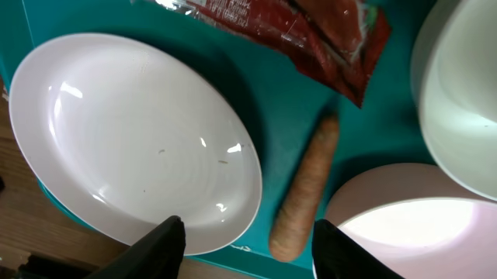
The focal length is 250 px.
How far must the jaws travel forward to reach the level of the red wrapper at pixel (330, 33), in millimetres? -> About 51 millimetres
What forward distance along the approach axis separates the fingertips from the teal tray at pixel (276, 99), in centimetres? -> About 8.1 centimetres
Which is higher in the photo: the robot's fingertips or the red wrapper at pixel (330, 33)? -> The red wrapper at pixel (330, 33)
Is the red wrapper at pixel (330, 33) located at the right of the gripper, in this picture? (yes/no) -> Yes
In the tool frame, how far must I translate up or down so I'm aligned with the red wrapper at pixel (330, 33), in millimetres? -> Up by 66 millimetres
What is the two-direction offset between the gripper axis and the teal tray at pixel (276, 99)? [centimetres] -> Right by 1.8 centimetres; up by 2.6 centimetres
